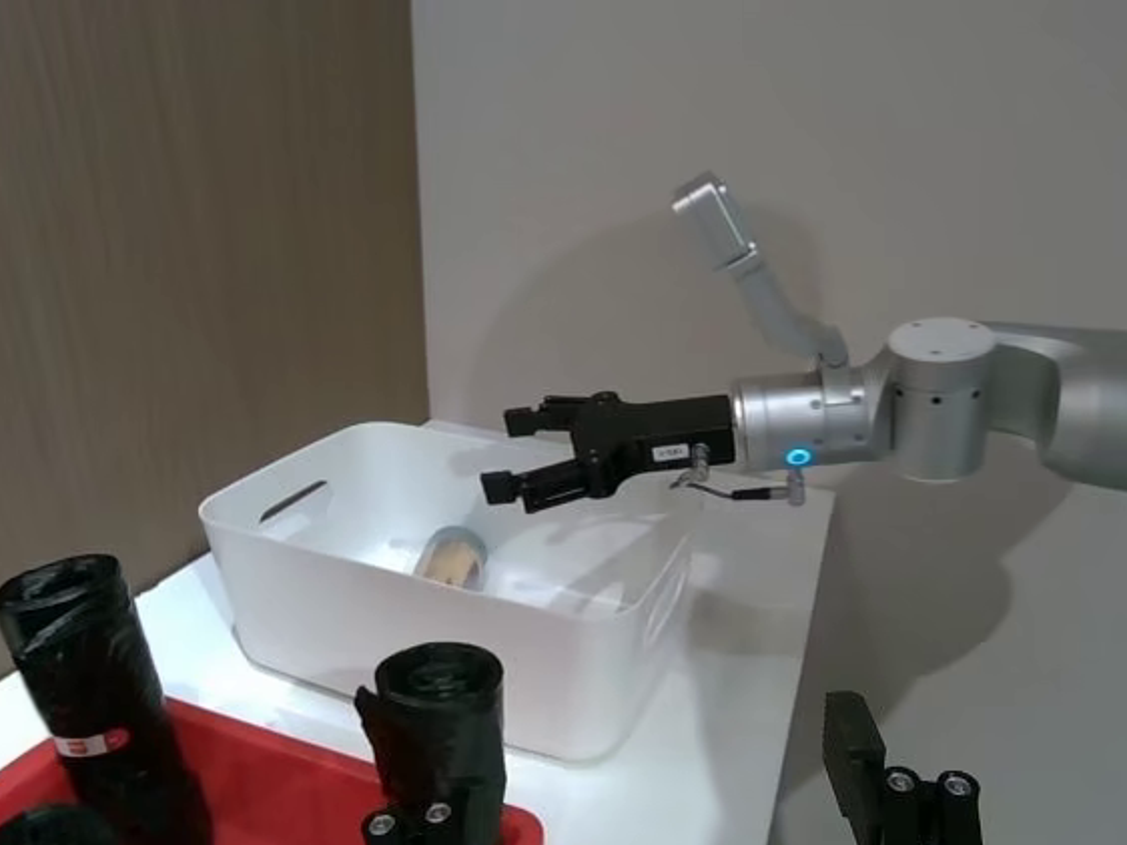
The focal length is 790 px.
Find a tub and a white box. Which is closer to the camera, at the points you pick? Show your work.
Tub: pixel (452, 556), depth ~ 59.1 cm
White box: pixel (428, 609), depth ~ 44.3 cm
Depths: 44.3 < 59.1
Answer: white box
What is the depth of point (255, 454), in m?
0.696
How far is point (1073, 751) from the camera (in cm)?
86.9
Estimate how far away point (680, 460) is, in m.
0.461
